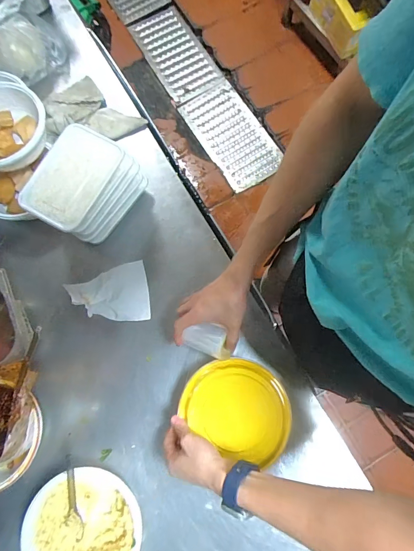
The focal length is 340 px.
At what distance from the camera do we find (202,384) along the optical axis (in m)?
0.525

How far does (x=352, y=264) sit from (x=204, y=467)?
0.317m

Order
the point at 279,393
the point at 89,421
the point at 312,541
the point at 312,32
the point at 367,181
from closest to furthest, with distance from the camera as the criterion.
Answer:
the point at 367,181 < the point at 312,541 < the point at 279,393 < the point at 89,421 < the point at 312,32

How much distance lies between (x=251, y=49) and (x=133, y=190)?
1.485 metres

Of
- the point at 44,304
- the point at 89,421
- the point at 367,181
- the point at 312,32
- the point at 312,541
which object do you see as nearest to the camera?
the point at 367,181

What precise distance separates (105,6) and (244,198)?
1.155m

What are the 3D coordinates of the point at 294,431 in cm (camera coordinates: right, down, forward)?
(14.9, 26.7, 58.0)

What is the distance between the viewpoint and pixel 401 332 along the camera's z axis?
315 mm

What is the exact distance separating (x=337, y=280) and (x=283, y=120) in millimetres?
1455

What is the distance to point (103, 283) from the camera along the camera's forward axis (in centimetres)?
62.2

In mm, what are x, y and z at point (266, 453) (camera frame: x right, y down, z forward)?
(89, 265, 504)

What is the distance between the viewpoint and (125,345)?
620mm

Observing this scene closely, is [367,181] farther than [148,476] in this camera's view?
No

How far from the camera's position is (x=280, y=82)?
62.04 inches

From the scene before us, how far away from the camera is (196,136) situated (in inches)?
63.61

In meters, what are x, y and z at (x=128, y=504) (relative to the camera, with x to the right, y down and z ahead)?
(-0.120, 0.348, 0.515)

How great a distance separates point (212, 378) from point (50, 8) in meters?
0.873

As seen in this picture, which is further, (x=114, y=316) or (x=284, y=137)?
(x=284, y=137)

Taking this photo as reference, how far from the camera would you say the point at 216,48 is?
164.0cm

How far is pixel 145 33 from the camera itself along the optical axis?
1631 mm

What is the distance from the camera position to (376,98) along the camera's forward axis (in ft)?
0.984

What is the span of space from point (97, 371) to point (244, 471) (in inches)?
12.66
